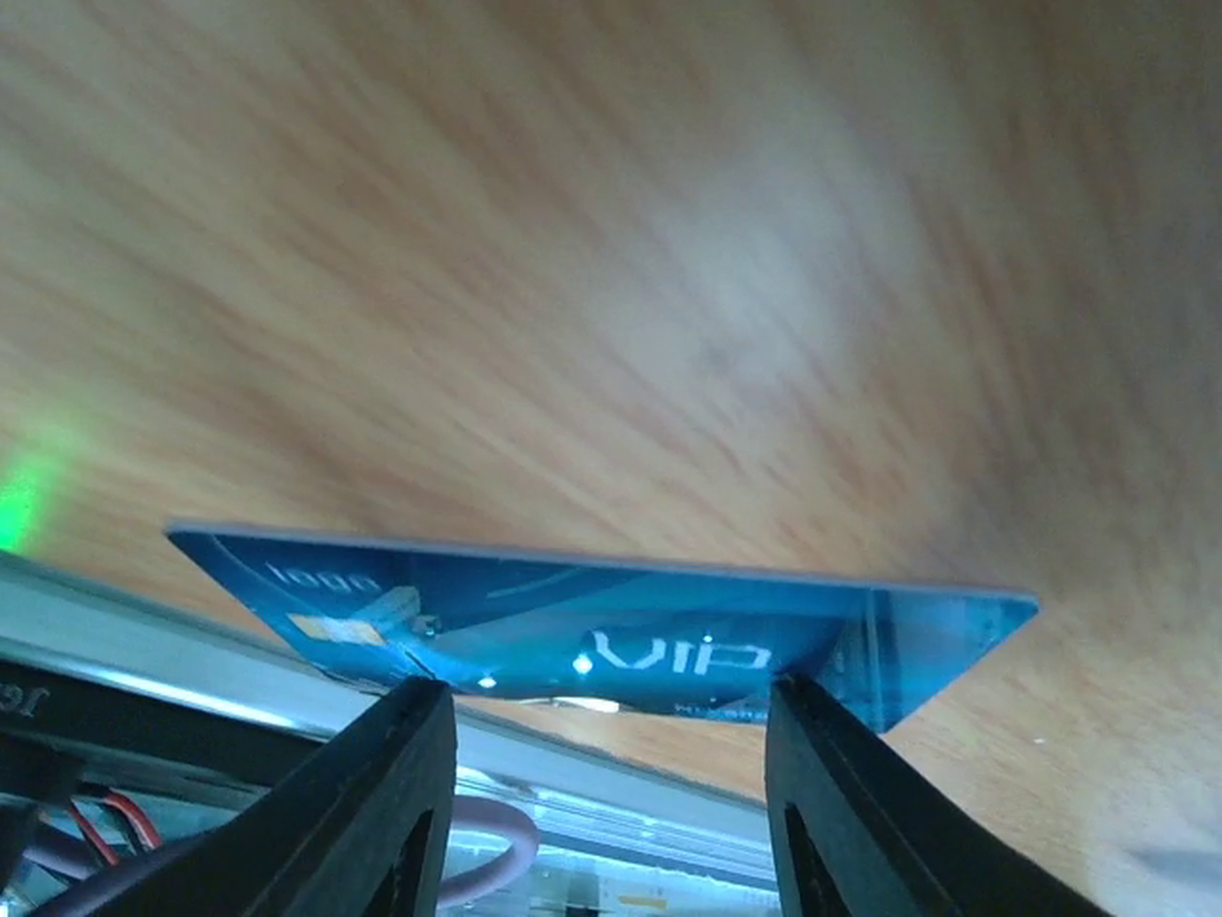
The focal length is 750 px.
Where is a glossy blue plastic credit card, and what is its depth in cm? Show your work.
Position in the image: (516, 625)
Endpoints: (243, 602), (970, 665)
Apparent size = √((970 - 243)² + (665 - 602)²) = 730 px
Real size ≈ 8.7 cm
Depth = focal length · real size / apparent size = 750 · 8.7 / 730 = 8.9 cm
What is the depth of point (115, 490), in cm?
7.0
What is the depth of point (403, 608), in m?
0.09
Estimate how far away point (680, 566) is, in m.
0.07
